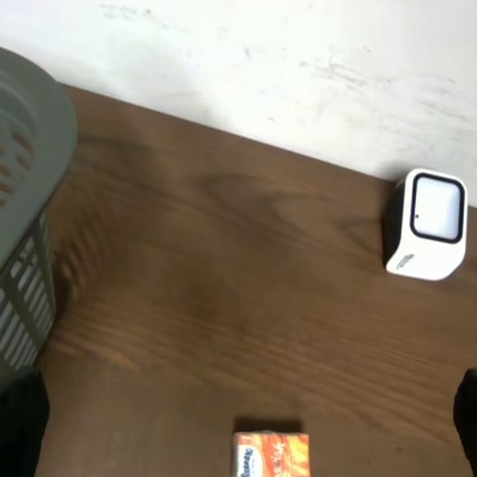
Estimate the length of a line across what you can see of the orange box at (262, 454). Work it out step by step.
Physical size ≈ 7.1 cm
Edge pixels: (235, 454), (308, 454)
Apparent size = 308 - 235 = 73 px
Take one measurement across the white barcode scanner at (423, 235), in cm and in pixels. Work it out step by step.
Physical size ≈ 14.0 cm
Edge pixels: (421, 278), (428, 169)
Apparent size = sqrt((428 - 421)^2 + (278 - 169)^2) = 109 px
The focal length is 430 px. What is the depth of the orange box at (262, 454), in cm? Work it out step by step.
Depth = focal length * physical size / apparent size = 430 * 7.1 / 73 = 41.8 cm
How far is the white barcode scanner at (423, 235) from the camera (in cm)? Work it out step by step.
Depth = focal length * physical size / apparent size = 430 * 14.0 / 109 = 55.2 cm
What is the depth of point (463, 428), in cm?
9.3
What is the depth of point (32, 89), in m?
0.269
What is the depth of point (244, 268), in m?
0.529
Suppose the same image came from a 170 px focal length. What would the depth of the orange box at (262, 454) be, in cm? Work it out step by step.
Depth = focal length * physical size / apparent size = 170 * 7.1 / 73 = 16.5 cm
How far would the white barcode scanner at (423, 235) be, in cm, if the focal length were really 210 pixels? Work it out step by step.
Depth = focal length * physical size / apparent size = 210 * 14.0 / 109 = 27.0 cm
